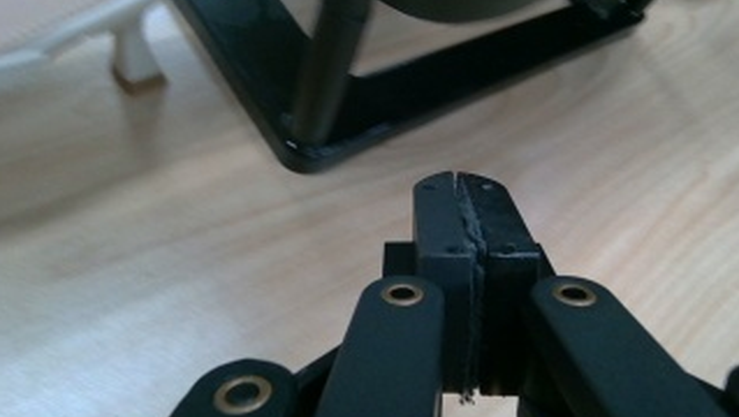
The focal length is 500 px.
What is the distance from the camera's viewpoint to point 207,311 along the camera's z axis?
0.554ft

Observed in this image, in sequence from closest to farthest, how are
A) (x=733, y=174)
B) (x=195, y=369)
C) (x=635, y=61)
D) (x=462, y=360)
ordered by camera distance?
(x=462, y=360) → (x=195, y=369) → (x=733, y=174) → (x=635, y=61)

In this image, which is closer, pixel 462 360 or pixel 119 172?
pixel 462 360

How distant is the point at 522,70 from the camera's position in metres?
0.256

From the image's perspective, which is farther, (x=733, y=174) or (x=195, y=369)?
(x=733, y=174)

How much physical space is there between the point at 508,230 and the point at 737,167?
0.284 metres

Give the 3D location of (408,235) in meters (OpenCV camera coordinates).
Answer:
(0.016, 0.011, 0.204)

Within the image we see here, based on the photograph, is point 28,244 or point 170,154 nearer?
point 28,244

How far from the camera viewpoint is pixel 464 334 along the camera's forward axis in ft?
0.269

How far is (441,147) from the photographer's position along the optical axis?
0.752 ft

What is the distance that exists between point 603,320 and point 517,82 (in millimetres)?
217

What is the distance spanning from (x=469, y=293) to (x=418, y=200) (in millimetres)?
26

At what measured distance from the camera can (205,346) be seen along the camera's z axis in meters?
0.164

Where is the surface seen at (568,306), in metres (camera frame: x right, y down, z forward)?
(0.029, 0.014, 0.070)

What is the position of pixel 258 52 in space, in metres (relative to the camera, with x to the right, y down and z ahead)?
(-0.045, -0.064, 0.210)

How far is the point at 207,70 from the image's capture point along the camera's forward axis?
0.698 ft

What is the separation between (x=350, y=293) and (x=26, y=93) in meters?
0.136

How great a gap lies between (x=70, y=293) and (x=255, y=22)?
12.8 cm

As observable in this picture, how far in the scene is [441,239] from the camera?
3.35 inches

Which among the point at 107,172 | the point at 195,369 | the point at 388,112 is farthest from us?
the point at 388,112

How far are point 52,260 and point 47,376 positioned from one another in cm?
3.6

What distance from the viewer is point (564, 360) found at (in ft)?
0.204

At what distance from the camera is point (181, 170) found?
189 millimetres
